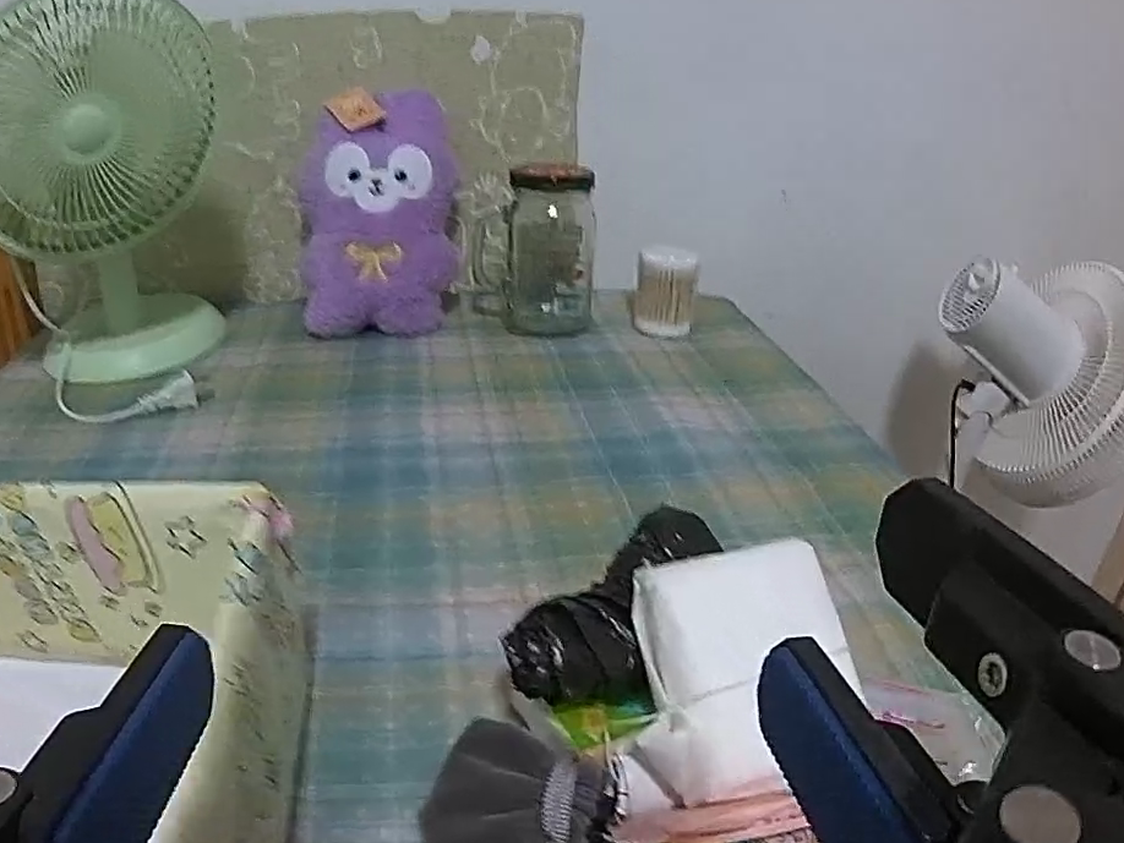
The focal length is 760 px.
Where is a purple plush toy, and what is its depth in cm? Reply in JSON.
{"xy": [381, 259], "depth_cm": 60.7}
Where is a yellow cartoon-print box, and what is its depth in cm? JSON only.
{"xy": [33, 569], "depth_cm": 25.5}
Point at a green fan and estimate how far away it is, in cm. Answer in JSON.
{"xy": [81, 94], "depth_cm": 42.7}
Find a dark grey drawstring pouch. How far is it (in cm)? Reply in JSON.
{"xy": [517, 813], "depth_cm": 21.1}
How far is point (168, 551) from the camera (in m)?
0.256
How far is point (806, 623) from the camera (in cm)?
23.9
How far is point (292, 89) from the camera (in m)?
0.631
